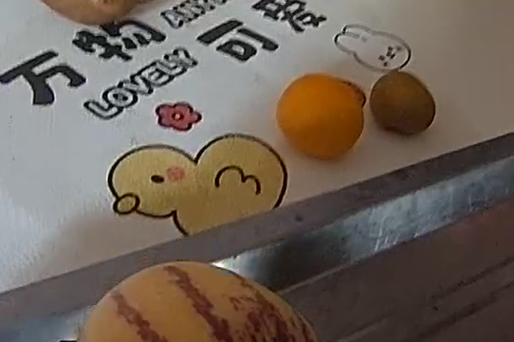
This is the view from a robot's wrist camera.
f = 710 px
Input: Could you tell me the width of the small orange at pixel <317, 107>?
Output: Roughly 0.035 m.
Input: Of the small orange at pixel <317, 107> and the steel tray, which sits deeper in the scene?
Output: The small orange, by depth.
